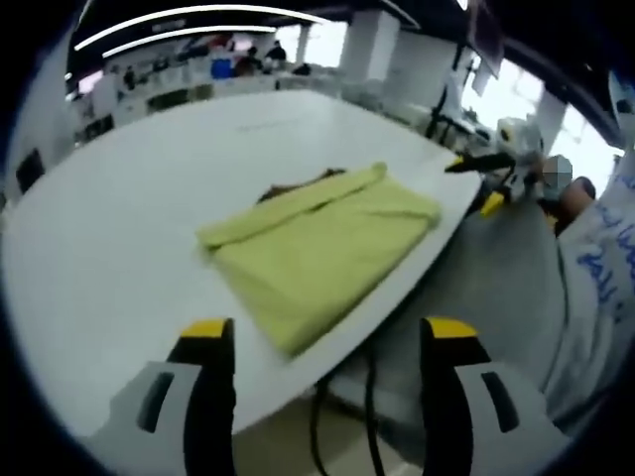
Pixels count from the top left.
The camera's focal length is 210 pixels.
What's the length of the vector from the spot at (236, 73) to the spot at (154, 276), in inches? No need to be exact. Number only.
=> 102
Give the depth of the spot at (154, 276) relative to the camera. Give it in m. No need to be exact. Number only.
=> 0.18
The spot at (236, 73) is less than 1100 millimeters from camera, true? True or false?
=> False.
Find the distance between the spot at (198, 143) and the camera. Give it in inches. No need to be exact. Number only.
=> 17
